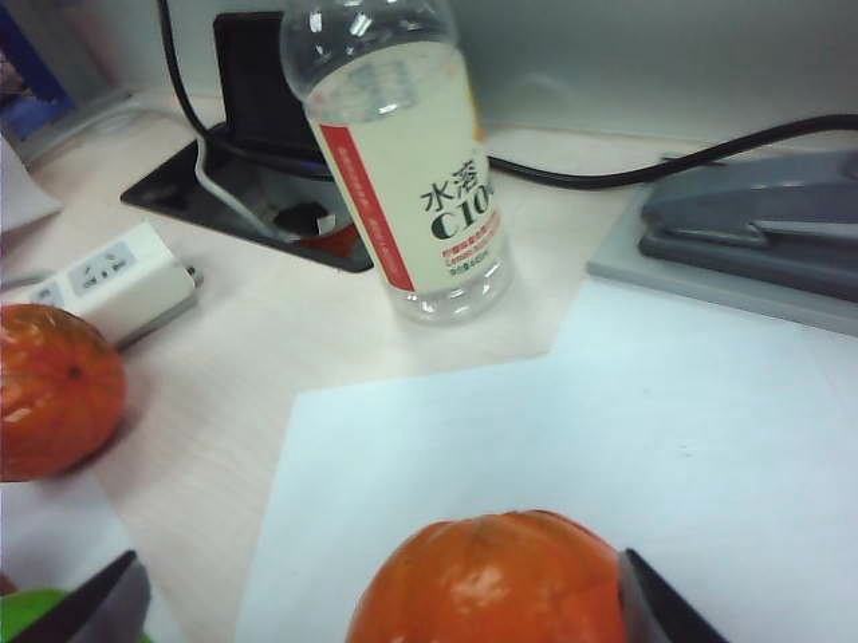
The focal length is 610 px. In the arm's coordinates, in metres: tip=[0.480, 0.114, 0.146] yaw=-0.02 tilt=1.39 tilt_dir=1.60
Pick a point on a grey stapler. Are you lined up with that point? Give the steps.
Grey stapler: pixel (764, 221)
Spot straight below the gripper: (429, 630)
Gap right in the image ≈ 0.117 m
Gap up in the image ≈ 0.156 m
Image right, in the arm's axes = (cos(yaw), sin(yaw)) = (cos(-0.02), sin(-0.02)) = (1.000, -0.020)
Image up, in the arm's axes = (-sin(yaw), cos(yaw)) = (0.020, 1.000)
Move = gap right × image right + gap up × image up = 0.117 × (1.000, -0.020) + 0.156 × (0.020, 1.000) = (0.120, 0.154) m
Target = tip + move = (0.480, 0.114) + (0.120, 0.154) = (0.600, 0.268) m
Length of the move = √(0.120² + 0.154²) = 0.195 m
Lined up (within 0.02 m)? 0.195 ≥ 0.02, so no
